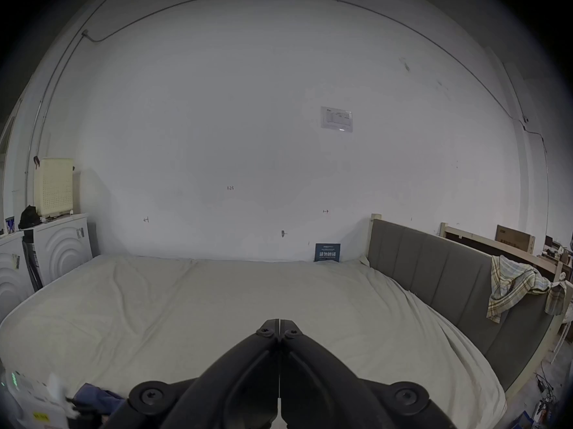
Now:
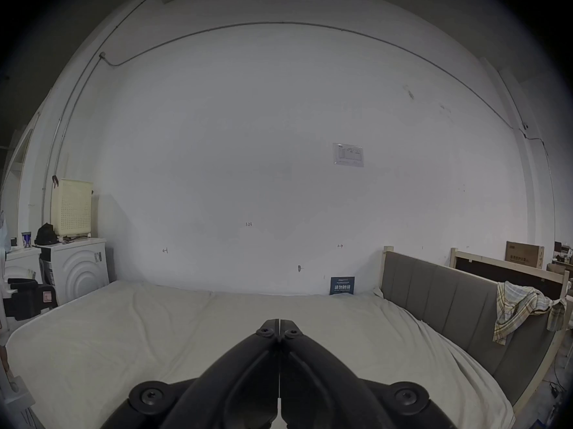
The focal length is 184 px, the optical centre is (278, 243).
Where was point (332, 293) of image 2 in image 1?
[316, 260]
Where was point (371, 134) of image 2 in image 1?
[362, 100]
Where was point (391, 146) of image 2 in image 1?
[382, 114]
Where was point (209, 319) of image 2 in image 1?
[187, 287]
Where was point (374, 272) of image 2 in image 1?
[360, 240]
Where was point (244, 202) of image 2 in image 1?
[226, 165]
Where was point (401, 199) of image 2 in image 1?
[391, 168]
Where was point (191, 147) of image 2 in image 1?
[172, 113]
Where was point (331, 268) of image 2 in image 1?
[315, 235]
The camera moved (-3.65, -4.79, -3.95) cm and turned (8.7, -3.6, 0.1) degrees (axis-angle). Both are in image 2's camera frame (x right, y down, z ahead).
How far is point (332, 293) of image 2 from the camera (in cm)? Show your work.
Same point in image 1: (316, 260)
Lens distortion: small
Corrected for the turn = (316, 260) rotated by (-8.7, 3.6, -0.1) degrees = (329, 289)
Parallax in y = 289 - 293 = -4 px, too small to triangulate
Depth by eye ≈ 123.0 cm
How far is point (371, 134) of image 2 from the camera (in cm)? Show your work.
Same point in image 1: (362, 100)
Lens distortion: too large to triangulate
Depth by eye ≈ 112.0 cm
